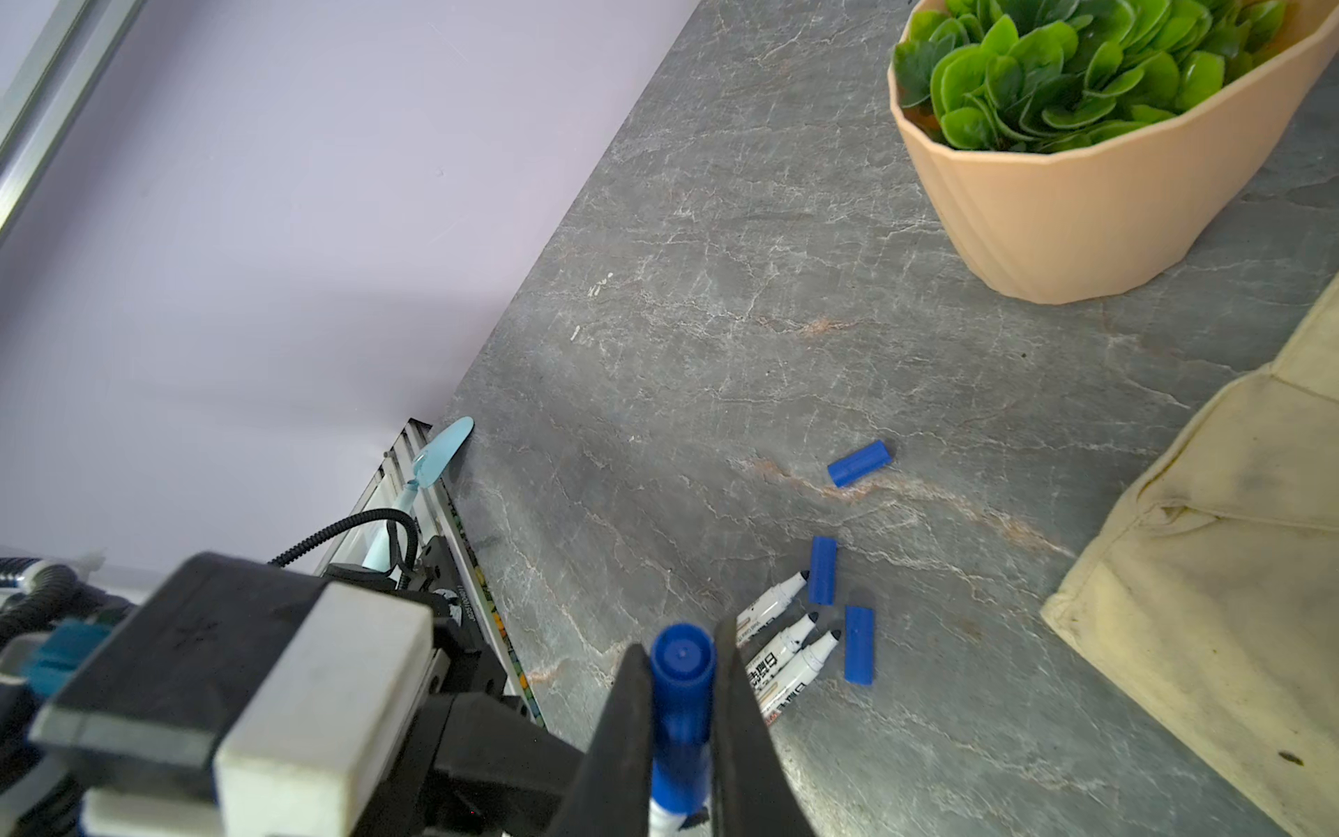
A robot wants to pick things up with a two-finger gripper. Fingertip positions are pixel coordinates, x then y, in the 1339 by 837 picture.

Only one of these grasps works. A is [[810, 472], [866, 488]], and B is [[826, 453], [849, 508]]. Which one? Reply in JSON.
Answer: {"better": "B", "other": "slips"}

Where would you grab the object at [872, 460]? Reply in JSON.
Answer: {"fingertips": [[849, 442], [877, 494]]}

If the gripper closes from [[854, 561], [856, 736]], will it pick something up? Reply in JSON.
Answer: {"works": true}

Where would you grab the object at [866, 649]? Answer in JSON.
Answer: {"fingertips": [[852, 726], [872, 571]]}

